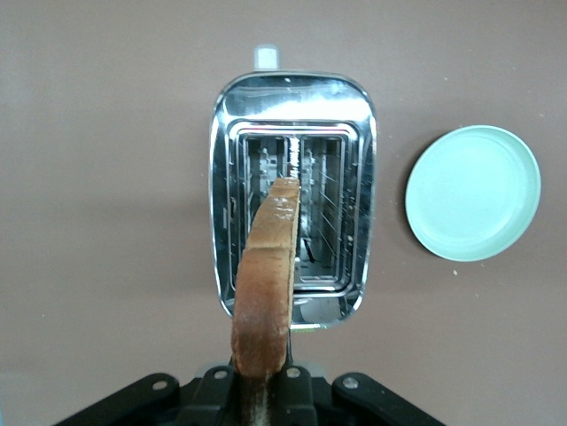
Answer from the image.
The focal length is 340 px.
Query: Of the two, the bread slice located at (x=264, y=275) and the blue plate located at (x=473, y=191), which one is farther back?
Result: The blue plate, by depth.
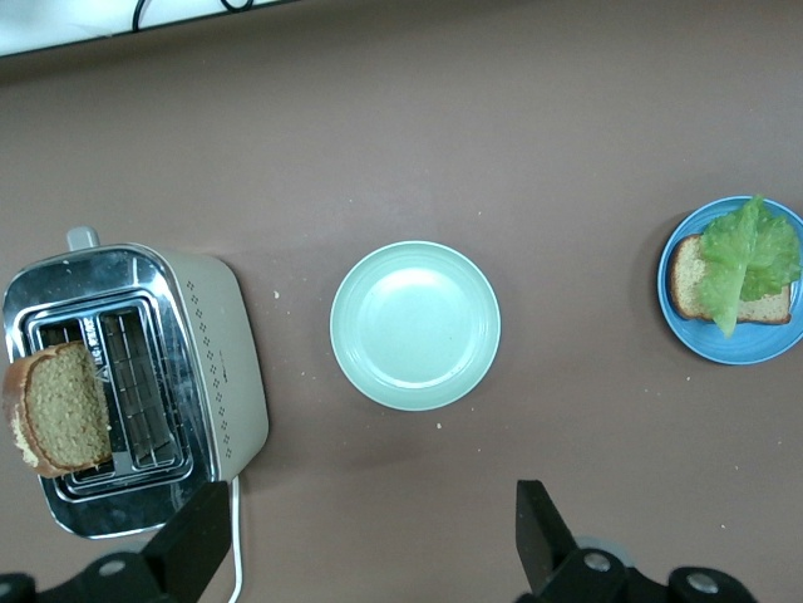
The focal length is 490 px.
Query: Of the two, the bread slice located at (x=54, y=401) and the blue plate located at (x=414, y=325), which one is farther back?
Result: The blue plate, by depth.
